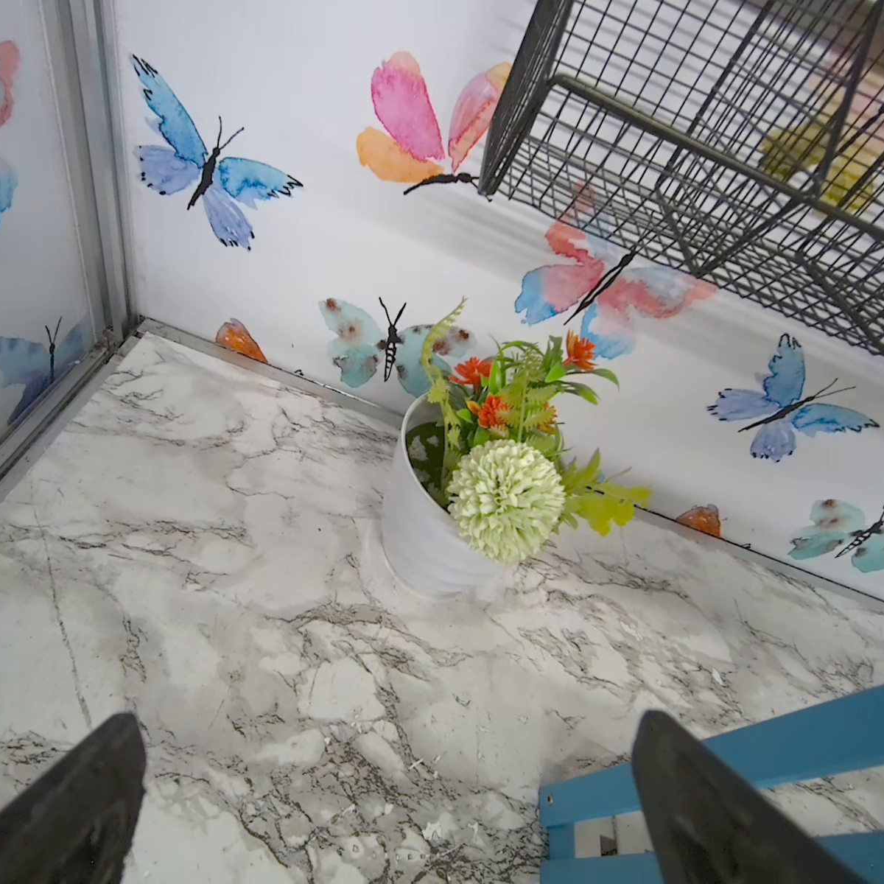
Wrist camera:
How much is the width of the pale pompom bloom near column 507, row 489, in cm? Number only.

6.1

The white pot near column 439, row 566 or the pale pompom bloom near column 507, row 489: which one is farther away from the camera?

white pot

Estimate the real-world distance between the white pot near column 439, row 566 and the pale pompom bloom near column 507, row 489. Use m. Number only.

0.101

